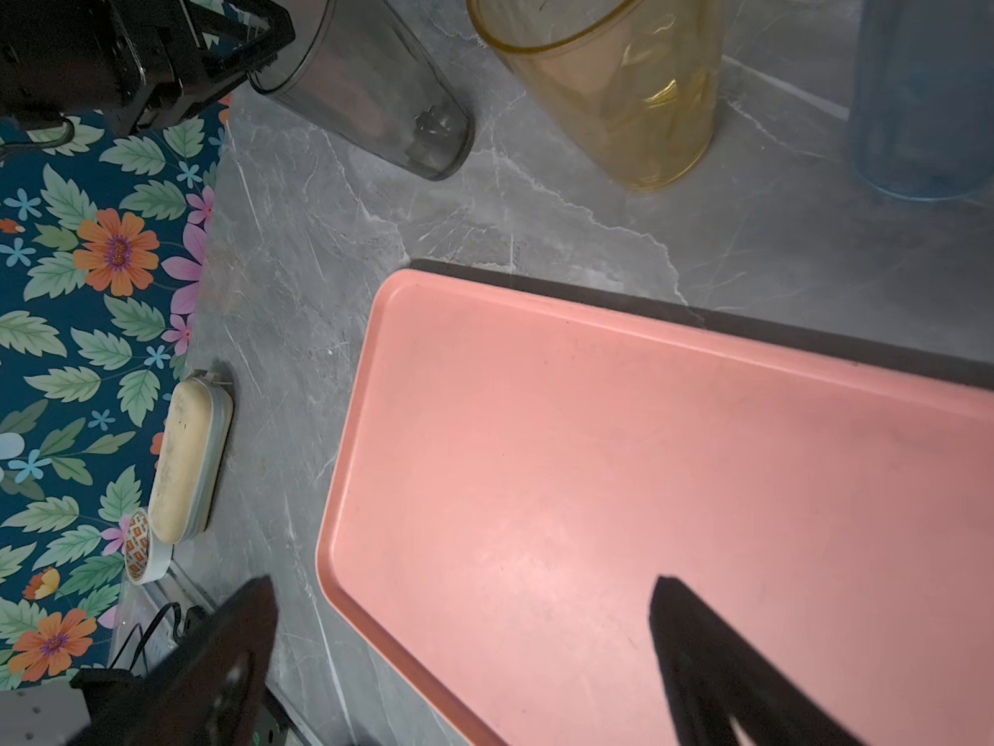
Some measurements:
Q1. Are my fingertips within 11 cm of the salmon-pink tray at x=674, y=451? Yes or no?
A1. No.

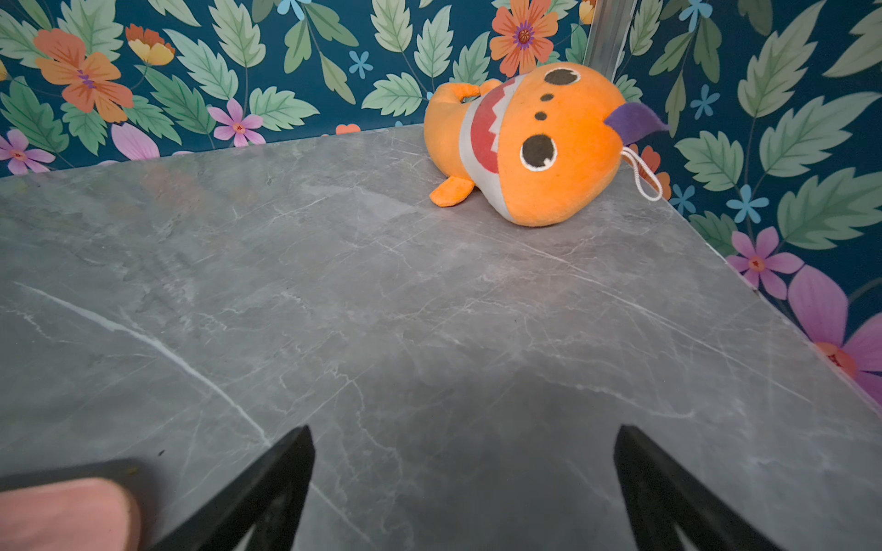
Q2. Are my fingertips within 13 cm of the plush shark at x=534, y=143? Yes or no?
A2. No.

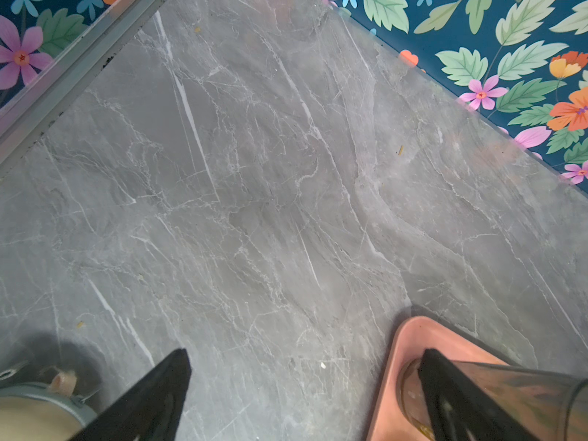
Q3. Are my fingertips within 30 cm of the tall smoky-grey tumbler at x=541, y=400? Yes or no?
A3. Yes.

